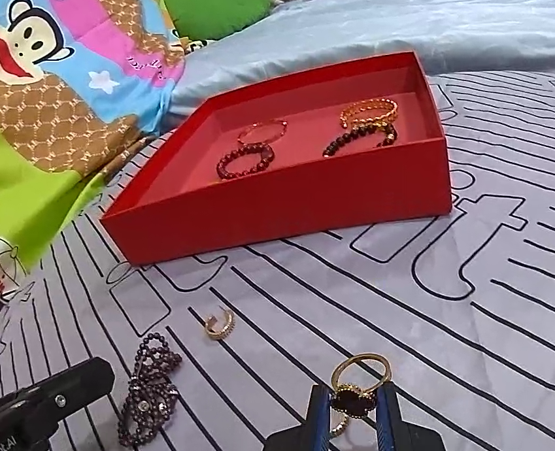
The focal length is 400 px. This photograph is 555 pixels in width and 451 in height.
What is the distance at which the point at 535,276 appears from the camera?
0.556ft

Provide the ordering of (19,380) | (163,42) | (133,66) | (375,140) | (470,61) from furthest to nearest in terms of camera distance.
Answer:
(163,42), (133,66), (470,61), (375,140), (19,380)

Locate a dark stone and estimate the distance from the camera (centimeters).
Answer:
(354, 402), 11.7 centimeters

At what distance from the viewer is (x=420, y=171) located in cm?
21.2

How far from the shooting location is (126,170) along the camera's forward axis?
524 mm

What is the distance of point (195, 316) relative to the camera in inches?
9.36

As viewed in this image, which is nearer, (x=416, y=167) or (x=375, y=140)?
(x=416, y=167)

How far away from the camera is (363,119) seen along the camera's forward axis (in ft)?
1.175

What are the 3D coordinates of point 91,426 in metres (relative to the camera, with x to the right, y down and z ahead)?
(-0.114, 0.108, 0.197)

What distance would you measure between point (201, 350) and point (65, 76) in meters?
0.589

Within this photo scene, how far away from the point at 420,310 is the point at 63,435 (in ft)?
0.723

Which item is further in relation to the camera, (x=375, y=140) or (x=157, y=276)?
(x=375, y=140)

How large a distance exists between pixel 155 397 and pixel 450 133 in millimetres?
293

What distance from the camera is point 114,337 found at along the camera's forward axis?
25.1 centimetres

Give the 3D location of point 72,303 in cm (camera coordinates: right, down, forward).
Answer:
(-17.7, 5.7, 30.9)

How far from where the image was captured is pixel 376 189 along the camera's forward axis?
225mm

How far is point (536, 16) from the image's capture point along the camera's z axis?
0.529 metres

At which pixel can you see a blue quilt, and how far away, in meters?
(483,30), 0.486 meters

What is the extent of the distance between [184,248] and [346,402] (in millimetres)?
191
